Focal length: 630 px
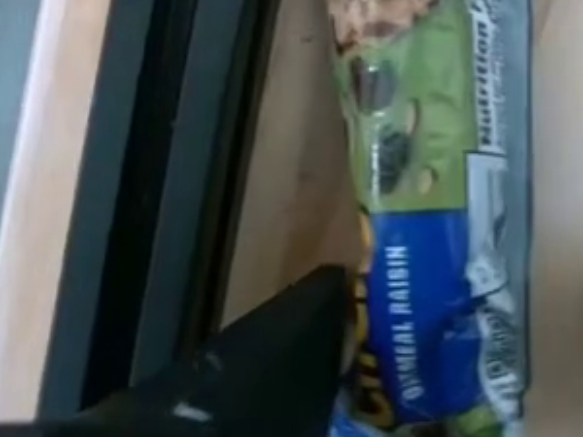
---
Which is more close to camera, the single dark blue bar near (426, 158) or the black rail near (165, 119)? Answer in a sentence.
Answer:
Comparing the single dark blue bar near (426, 158) with the black rail near (165, 119), the nearer to the camera is the single dark blue bar.
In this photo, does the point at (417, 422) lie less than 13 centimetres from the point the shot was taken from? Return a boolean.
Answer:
true
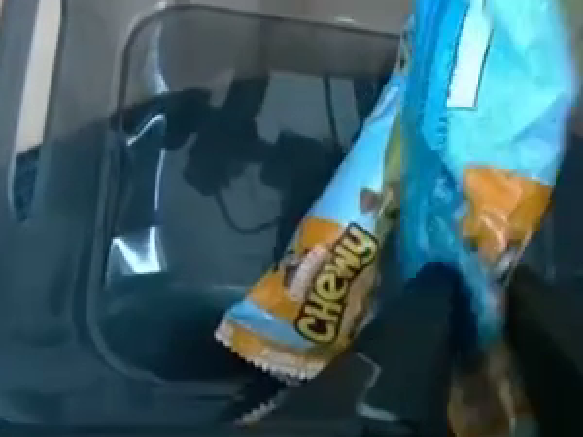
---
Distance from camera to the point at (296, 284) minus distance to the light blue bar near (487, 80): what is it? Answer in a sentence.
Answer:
With the light blue bar near (487, 80) set to zero depth, the point at (296, 284) sits at 7.8 centimetres.
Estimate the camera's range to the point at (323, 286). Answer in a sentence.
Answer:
The depth of the point at (323, 286) is 17.8 centimetres.
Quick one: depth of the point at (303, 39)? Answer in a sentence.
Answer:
The point at (303, 39) has a depth from the camera of 21.8 centimetres.
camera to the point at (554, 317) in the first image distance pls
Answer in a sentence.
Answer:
The distance between the lens and the point at (554, 317) in the first image is 10.4 centimetres.
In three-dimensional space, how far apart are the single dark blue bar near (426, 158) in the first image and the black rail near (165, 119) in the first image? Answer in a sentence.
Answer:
Going straight from the single dark blue bar near (426, 158) in the first image to the black rail near (165, 119) in the first image covers 4.1 centimetres.
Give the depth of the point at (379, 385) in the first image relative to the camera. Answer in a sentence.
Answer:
The estimated depth of the point at (379, 385) in the first image from the camera is 8.2 centimetres.
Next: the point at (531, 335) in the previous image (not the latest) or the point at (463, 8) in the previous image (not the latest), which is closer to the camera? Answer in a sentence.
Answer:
The point at (531, 335) in the previous image (not the latest) and the point at (463, 8) in the previous image (not the latest) differ in depth, and the closer of them is the point at (463, 8) in the previous image (not the latest).
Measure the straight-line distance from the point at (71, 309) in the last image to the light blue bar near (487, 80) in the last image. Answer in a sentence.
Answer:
A string stretched from the point at (71, 309) in the last image to the light blue bar near (487, 80) in the last image would measure 13.9 centimetres.
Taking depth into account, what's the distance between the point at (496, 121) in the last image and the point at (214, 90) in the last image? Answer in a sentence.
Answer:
The vector from the point at (496, 121) in the last image to the point at (214, 90) in the last image has a length of 12.9 centimetres.
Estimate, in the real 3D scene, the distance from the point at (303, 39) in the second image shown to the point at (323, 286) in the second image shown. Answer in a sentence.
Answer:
The straight-line distance between the point at (303, 39) in the second image shown and the point at (323, 286) in the second image shown is 9.0 centimetres.
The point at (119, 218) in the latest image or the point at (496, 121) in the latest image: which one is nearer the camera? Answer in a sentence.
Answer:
The point at (119, 218) in the latest image and the point at (496, 121) in the latest image differ in depth, and the closer of them is the point at (496, 121) in the latest image.
